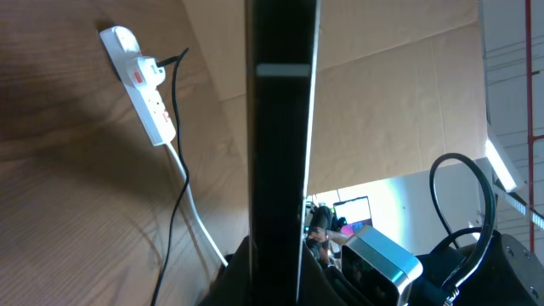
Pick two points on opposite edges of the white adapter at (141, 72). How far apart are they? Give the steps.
True span: about 20.5 cm
Opposite edges: (119, 27), (173, 137)
Span in the image = sqrt((173 - 119)^2 + (137 - 27)^2) = 123 px
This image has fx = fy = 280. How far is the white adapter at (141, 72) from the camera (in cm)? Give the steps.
Depth = focal length * true span / span in the image = 280 * 20.5 / 123 = 46.7 cm
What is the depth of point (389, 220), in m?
3.583
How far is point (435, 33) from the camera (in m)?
0.773
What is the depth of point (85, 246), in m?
0.327
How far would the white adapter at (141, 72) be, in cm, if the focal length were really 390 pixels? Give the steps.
Depth = focal length * true span / span in the image = 390 * 20.5 / 123 = 65.0 cm
